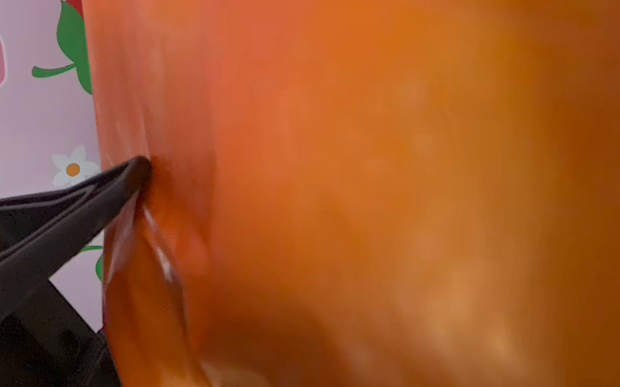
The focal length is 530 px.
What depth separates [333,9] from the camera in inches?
2.08

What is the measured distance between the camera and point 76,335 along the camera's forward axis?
16.3 centimetres

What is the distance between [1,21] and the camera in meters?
0.51

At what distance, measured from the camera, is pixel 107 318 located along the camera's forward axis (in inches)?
4.87
